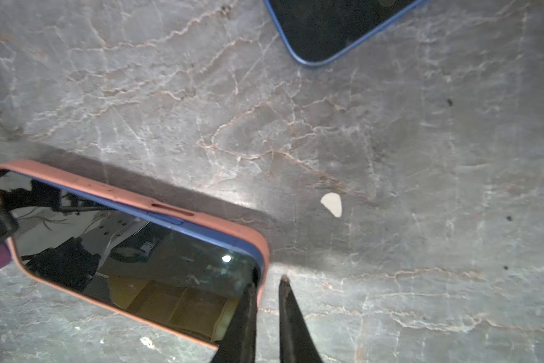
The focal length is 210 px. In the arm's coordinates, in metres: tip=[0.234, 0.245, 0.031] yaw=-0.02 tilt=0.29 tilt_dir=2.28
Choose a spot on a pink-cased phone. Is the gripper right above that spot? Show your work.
Pink-cased phone: pixel (30, 168)
Spot straight below the gripper: (271, 266)
Offset right in the picture ≈ -0.123 m
Offset up in the picture ≈ 0.050 m
Picture right, in the arm's axes = (cos(yaw), sin(yaw)) = (cos(-0.02), sin(-0.02)) = (1.000, -0.020)
Picture up, in the arm's axes = (-sin(yaw), cos(yaw)) = (0.020, 1.000)
Move = offset right × picture right + offset up × picture up = -0.123 × (1.000, -0.020) + 0.050 × (0.020, 1.000) = (-0.122, 0.052) m
Goal = tip + move = (0.234, 0.245) + (-0.122, 0.052) = (0.112, 0.297) m
Length of the move = √((-0.122)² + 0.052²) = 0.133 m
Lined up (within 0.02 m)? 0.133 ≥ 0.02, so no
